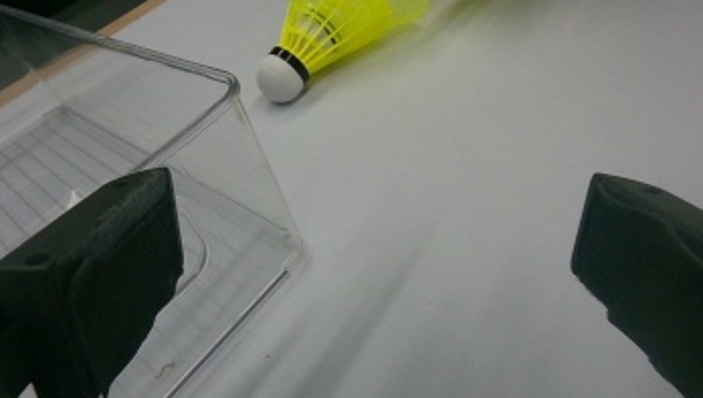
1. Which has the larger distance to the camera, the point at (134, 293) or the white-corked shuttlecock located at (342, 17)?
The white-corked shuttlecock located at (342, 17) is the farther one.
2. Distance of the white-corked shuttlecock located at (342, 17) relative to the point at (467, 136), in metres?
Somewhere around 0.104 metres.
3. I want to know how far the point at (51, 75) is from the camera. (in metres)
The camera is 0.263 metres from the point at (51, 75).
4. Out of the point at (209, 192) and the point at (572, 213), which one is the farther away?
The point at (572, 213) is deeper.
